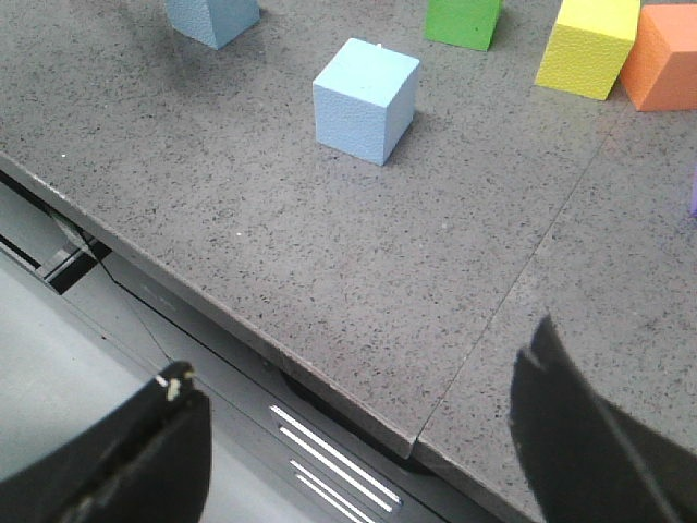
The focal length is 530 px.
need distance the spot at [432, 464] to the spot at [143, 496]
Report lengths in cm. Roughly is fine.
about 26 centimeters
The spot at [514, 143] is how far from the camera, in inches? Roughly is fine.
about 17 inches
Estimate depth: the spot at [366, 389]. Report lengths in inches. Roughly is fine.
about 13 inches
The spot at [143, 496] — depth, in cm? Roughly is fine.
about 9 centimeters
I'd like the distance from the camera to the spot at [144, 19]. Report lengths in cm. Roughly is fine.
about 53 centimeters
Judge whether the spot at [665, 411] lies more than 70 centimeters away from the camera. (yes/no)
no
